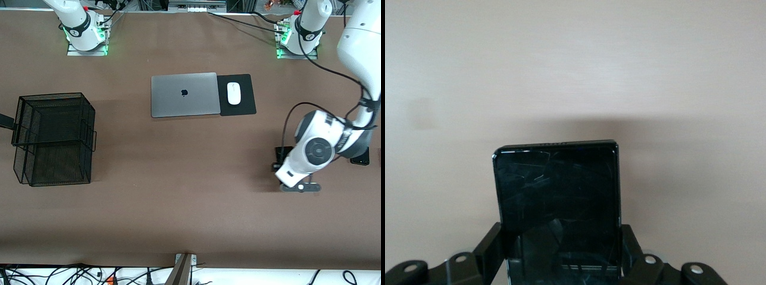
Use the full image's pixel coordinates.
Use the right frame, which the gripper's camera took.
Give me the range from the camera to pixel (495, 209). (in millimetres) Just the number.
232
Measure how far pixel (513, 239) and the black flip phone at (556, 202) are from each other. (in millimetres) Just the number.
36
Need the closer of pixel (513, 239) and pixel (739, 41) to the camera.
pixel (513, 239)
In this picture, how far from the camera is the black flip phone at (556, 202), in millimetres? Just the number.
130
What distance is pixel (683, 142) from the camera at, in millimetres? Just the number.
199
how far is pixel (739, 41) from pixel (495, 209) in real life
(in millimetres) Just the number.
262
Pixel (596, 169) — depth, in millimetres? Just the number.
125
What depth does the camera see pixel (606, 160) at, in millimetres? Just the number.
124
